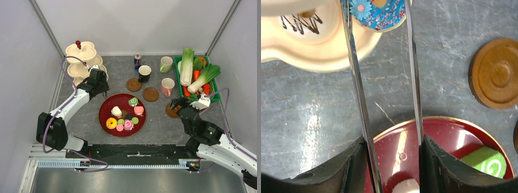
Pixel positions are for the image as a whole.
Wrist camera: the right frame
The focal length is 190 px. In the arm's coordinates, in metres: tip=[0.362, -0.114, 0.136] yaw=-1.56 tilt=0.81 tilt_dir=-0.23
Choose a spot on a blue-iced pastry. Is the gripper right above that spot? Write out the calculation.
Blue-iced pastry: pixel (377, 12)
Where the gripper would land: (375, 123)
Gap right in the picture ≈ -0.006 m
Gap up in the picture ≈ 0.117 m
Picture right, in the arm's axes = (cos(yaw), sin(yaw)) = (cos(-1.56), sin(-1.56)) = (0.011, -1.000)
Picture up, in the arm's axes = (-sin(yaw), cos(yaw)) = (1.000, 0.011)
Move = gap right × picture right + gap up × picture up = -0.006 × (0.011, -1.000) + 0.117 × (1.000, 0.011) = (0.117, 0.007) m
Target = tip + move = (0.362, -0.114) + (0.117, 0.007) = (0.479, -0.107) m
Length of the move = √(0.117² + 0.007²) = 0.117 m
Lined up (within 0.02 m)? 0.117 ≥ 0.02, so no
